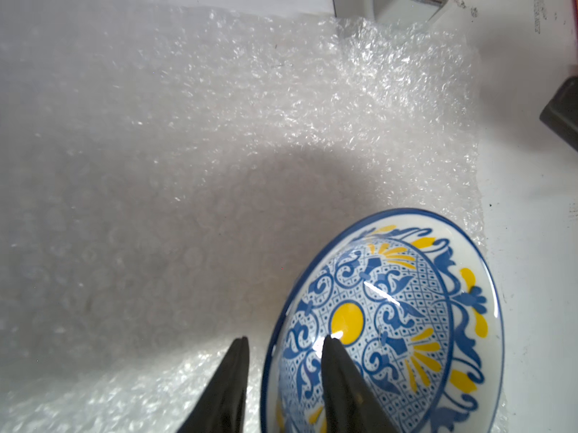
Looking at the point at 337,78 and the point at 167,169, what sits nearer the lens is the point at 167,169.
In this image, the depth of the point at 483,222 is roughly 20 centimetres.
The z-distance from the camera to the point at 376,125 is 16 centimetres.
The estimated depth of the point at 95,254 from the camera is 10 centimetres.
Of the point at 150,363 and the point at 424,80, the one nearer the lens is the point at 150,363.
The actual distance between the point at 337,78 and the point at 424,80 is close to 8 centimetres.
